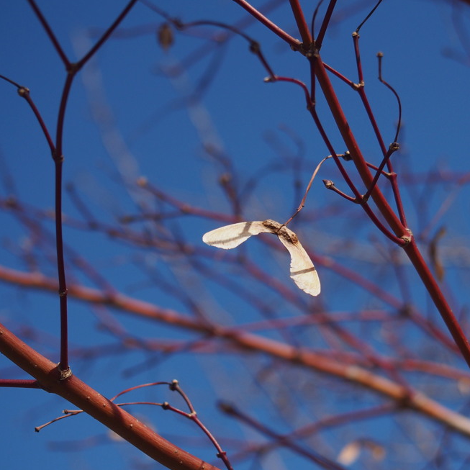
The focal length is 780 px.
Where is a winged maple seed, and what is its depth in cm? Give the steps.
Location: (284, 236)
Opposite edges: (212, 229), (317, 273)
Apparent size = √((317 - 212)² + (273 - 229)²) = 114 px
Physical size ≈ 4.4 cm
Distance from the camera = focal length × physical size / apparent size = 780 × 4.4 / 114 = 30.1 cm
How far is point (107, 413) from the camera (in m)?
0.279
